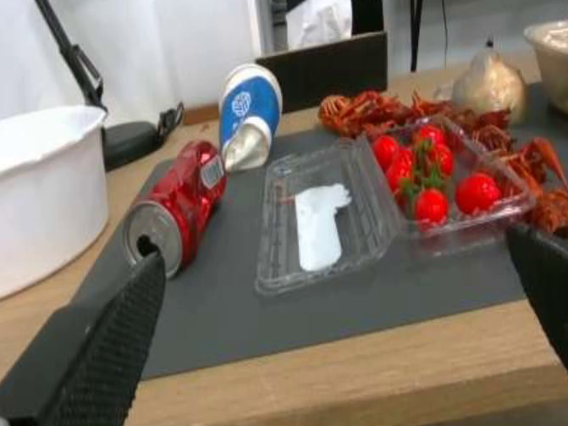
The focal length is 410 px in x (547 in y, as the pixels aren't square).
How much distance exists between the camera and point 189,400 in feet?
0.79

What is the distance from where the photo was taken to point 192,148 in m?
0.43

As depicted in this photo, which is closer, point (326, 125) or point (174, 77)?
point (326, 125)

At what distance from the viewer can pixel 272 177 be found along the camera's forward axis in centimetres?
45.3

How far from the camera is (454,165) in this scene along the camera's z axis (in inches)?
15.59

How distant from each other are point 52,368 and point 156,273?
0.04 meters

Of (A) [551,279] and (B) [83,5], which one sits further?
(B) [83,5]

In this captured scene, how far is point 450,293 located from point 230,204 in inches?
10.04

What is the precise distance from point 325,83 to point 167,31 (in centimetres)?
31.6

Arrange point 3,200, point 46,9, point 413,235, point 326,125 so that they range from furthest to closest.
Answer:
point 46,9 > point 326,125 > point 3,200 > point 413,235

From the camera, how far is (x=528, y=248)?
108 millimetres

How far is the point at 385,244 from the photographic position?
0.29 metres

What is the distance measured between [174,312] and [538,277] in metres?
0.26

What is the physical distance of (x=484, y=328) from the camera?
0.24m

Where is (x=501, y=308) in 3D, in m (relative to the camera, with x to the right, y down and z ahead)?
(0.134, 0.044, 0.250)

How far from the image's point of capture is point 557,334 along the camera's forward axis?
0.10 m

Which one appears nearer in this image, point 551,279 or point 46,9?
point 551,279

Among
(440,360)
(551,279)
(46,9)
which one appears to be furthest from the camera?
(46,9)

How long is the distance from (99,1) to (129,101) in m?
0.15

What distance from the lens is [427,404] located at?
21.6 centimetres

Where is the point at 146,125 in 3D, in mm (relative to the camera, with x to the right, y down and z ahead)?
(-237, -112, 719)

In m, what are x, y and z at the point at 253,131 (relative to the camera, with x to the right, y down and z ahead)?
(-0.038, -0.075, 0.515)

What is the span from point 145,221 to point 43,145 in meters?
0.26
